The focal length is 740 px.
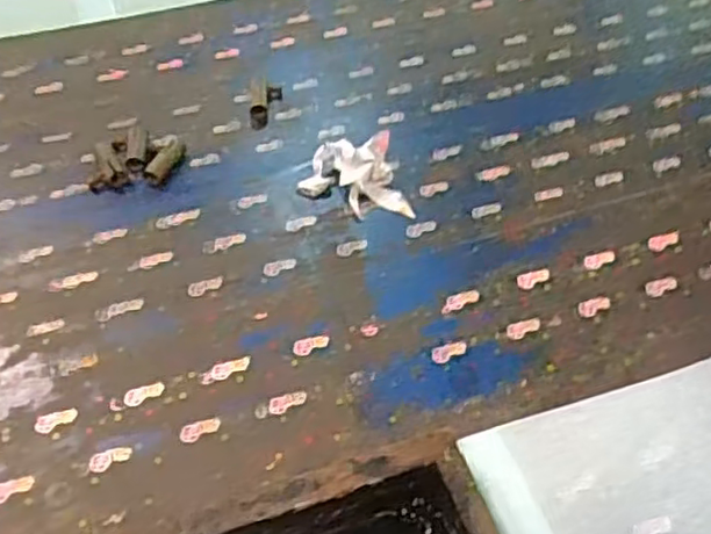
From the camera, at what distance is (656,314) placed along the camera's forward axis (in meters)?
0.708

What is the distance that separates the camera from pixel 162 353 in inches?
26.35

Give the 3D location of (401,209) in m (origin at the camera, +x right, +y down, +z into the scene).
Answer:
(0.050, -0.062, 0.797)

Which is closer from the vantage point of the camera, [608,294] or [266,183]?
[608,294]

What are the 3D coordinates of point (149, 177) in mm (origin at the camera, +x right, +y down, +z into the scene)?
(-231, -101, 825)

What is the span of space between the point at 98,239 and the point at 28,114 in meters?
0.258

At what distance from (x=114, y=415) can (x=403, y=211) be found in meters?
0.359

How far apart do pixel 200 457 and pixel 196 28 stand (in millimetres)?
678

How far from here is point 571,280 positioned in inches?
28.95

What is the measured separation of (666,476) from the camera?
23.37 inches

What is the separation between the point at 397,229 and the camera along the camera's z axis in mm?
777

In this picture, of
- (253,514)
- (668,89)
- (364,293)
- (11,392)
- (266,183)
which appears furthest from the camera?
(668,89)

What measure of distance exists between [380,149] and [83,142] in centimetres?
35.2

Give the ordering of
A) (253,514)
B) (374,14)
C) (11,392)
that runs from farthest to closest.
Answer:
(374,14), (11,392), (253,514)

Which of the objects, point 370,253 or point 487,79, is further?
point 487,79

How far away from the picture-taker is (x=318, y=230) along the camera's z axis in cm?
77.7

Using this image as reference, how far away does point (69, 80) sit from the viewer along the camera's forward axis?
95.5 cm

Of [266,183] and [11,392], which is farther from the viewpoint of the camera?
[266,183]

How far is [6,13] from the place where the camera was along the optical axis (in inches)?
41.51

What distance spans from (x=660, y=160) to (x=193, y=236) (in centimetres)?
54.2

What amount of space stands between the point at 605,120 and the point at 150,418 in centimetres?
63.7

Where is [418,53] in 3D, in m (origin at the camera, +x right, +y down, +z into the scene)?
(0.087, -0.292, 1.010)

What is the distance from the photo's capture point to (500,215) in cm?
79.4
